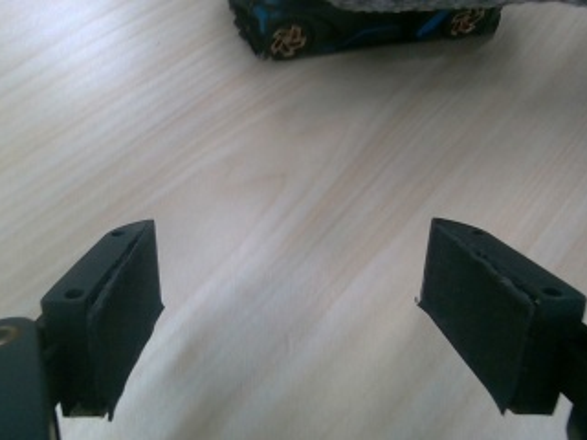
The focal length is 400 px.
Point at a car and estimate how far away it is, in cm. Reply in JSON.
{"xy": [292, 30], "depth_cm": 17.8}
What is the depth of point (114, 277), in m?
0.077
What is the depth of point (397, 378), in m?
0.129
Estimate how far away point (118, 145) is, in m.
0.168
